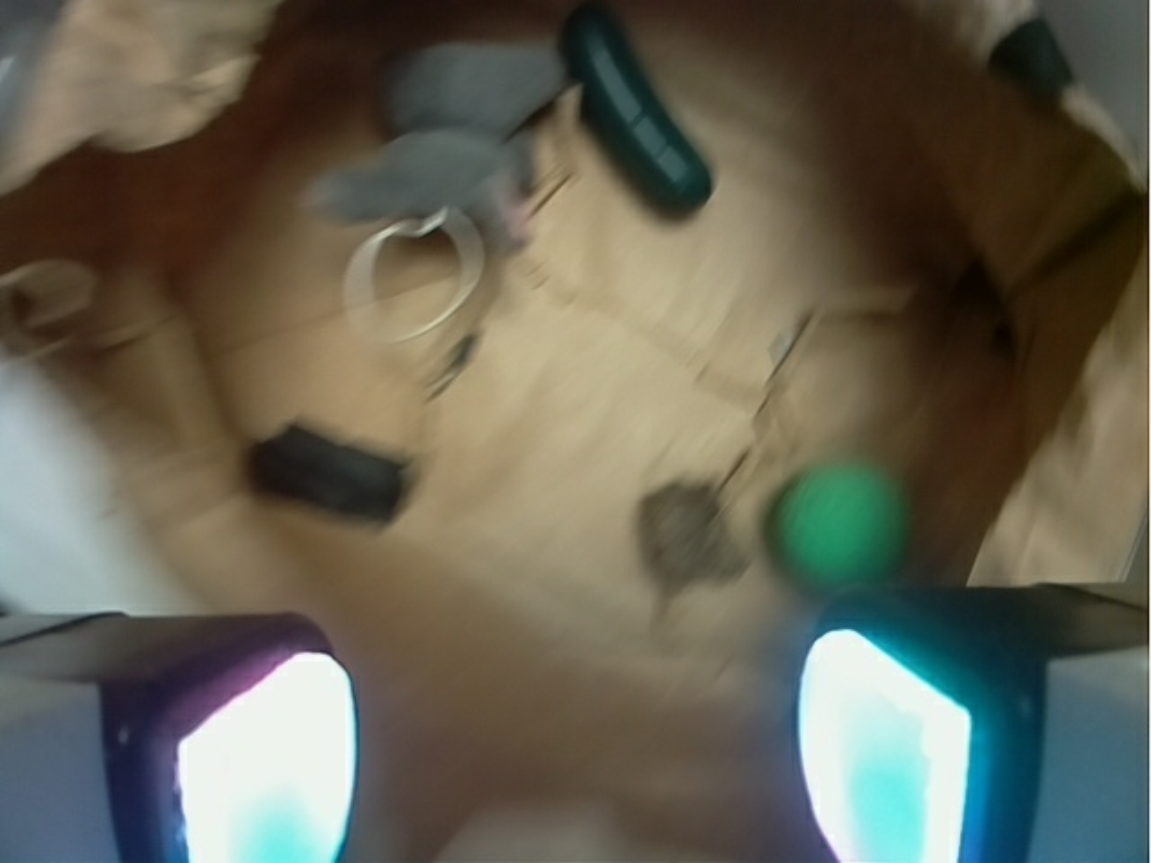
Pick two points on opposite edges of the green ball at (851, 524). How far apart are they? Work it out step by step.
Physical size ≈ 4.7 cm
Edge pixels: (767, 524), (909, 524)
Size in pixels = 909 - 767 = 142 px
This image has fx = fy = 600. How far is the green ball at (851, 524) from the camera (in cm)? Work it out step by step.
Depth = focal length × physical size / size in pixels = 600 × 4.7 / 142 = 19.9 cm
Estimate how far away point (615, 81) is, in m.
0.186
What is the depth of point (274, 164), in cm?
19.6
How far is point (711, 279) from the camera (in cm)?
21.0
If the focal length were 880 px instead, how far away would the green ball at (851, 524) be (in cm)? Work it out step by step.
Depth = focal length × physical size / size in pixels = 880 × 4.7 / 142 = 29.1 cm
